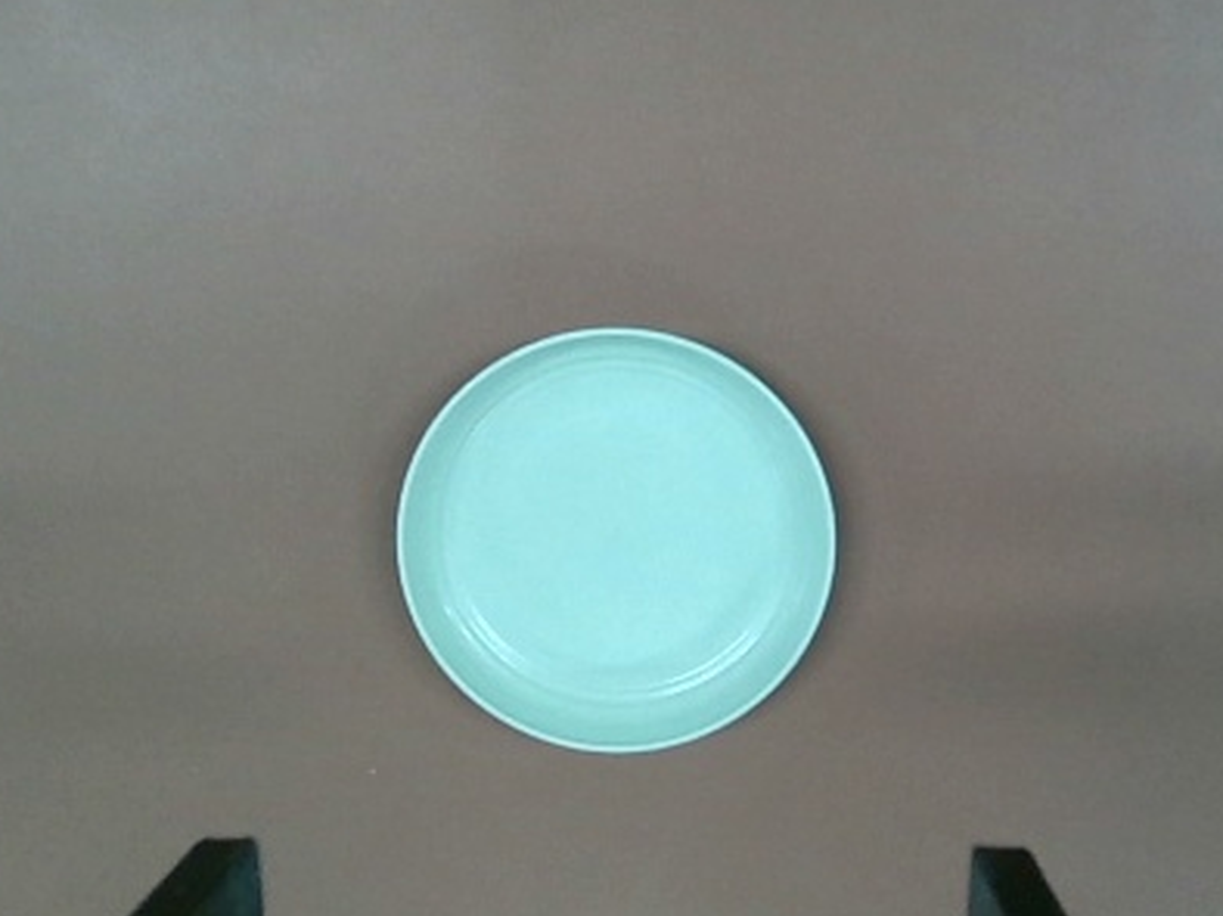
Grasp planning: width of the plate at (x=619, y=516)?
0.198 m
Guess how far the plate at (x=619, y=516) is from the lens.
0.562 m
